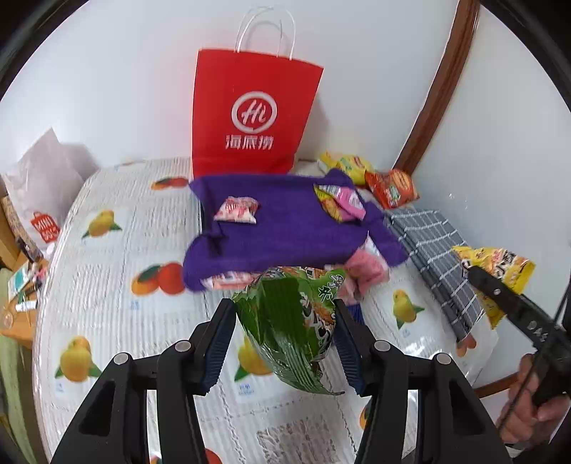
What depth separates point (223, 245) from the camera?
0.320 metres

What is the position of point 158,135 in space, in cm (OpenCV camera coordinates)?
(-29.2, -26.5, 41.0)

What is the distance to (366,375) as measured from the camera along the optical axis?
65 millimetres

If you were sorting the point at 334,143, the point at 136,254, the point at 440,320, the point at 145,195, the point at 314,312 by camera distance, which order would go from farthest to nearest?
the point at 334,143
the point at 145,195
the point at 440,320
the point at 136,254
the point at 314,312

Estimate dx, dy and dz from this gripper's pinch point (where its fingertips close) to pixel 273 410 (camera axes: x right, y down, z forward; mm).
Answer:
(-8, 139, 57)

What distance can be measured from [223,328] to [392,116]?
0.735m

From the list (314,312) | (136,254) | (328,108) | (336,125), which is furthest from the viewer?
(336,125)

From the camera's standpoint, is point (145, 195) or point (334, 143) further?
point (334, 143)

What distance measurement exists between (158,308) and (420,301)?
416mm

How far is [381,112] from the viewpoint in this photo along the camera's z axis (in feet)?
1.701

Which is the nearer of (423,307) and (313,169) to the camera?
(423,307)

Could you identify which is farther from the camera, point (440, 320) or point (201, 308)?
point (440, 320)

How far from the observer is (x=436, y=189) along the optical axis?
591 millimetres

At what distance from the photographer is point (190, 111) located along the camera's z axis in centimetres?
39.4

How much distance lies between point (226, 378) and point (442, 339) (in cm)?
35.4

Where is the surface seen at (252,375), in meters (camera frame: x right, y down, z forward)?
(-0.032, 0.140, 0.211)

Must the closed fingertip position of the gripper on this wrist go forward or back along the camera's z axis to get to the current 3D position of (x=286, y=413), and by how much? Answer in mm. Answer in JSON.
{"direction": "forward", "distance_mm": 56}

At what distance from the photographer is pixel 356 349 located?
75 millimetres

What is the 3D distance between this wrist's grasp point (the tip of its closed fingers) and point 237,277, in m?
0.138

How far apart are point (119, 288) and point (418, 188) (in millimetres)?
882

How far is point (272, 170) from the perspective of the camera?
468 millimetres

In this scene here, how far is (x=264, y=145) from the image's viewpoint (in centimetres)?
40.8

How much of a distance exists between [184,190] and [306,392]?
0.397 meters

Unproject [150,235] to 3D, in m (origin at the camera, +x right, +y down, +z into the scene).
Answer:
(-0.208, -0.020, 0.305)

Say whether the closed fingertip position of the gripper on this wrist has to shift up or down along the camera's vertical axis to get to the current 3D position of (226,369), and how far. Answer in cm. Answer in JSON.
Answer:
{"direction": "down", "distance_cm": 9.8}

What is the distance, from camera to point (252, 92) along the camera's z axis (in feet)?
1.009
